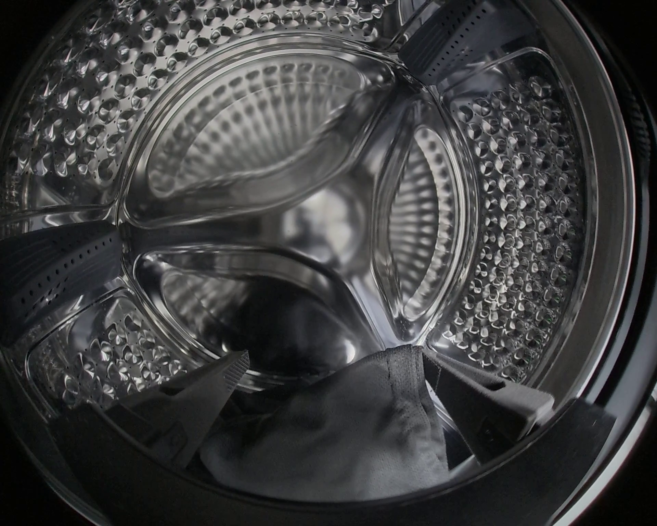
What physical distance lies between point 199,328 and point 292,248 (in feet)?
0.551

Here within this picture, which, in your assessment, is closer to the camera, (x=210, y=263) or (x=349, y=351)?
(x=210, y=263)

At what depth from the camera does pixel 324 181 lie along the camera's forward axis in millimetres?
177

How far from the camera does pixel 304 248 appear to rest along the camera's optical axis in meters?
0.198

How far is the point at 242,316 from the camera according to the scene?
0.682 ft

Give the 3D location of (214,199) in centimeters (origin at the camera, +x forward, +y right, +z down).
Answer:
(16.5, -12.2, -6.8)

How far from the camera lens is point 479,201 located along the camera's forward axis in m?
0.196

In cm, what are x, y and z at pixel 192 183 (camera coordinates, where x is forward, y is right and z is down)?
(15.5, -14.8, -8.6)

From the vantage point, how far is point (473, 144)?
17.0 centimetres

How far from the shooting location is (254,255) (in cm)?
19.1

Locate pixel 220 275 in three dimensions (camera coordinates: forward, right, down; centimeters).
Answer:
(19.5, -13.0, 1.6)

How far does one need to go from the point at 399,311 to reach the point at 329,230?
164 millimetres

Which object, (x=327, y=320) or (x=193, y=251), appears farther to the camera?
(x=327, y=320)

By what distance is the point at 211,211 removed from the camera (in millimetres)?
167

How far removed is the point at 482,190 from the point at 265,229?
293 mm

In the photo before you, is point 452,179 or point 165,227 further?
point 452,179

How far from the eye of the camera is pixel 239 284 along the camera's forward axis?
202 mm

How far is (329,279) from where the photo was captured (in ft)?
0.699

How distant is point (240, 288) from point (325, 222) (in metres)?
0.130

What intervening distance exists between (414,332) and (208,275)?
31.2 centimetres
